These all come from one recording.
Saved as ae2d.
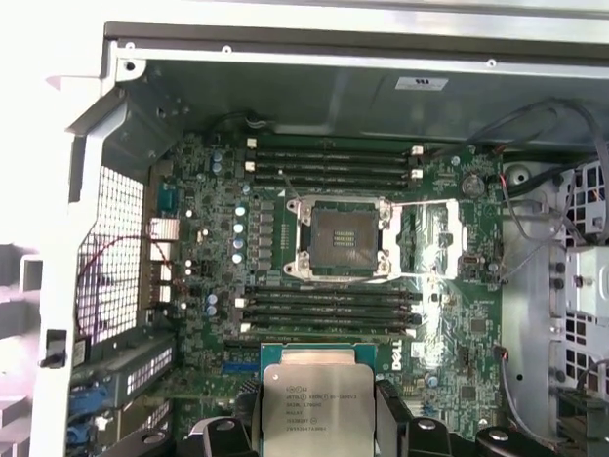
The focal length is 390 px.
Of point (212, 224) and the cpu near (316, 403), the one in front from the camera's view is the cpu near (316, 403).
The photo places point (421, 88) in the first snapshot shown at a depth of 0.245 m.
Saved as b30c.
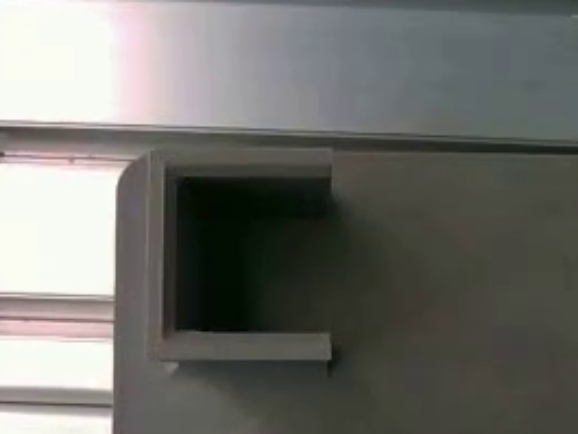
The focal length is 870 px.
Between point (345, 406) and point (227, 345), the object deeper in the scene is point (345, 406).
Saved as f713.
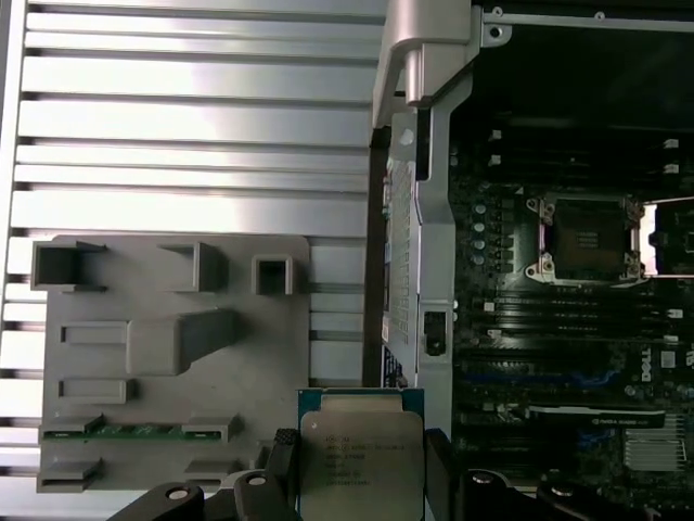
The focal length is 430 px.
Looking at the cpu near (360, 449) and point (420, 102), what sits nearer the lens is the cpu near (360, 449).
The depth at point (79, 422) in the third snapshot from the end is 0.215 m.
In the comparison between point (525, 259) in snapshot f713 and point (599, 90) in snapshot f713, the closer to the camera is point (599, 90) in snapshot f713.
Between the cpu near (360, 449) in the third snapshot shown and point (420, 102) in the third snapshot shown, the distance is 0.161 m.
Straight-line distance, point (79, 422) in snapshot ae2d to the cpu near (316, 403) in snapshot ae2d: 0.158 m.
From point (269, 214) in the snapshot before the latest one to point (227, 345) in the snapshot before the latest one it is 0.046 m.
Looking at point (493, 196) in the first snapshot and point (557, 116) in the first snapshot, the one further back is point (493, 196) in the first snapshot.
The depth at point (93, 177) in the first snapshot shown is 0.209 m.
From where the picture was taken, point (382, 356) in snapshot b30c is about 0.188 m away.
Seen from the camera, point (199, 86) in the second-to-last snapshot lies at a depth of 0.207 m.
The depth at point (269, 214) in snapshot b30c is 0.192 m.
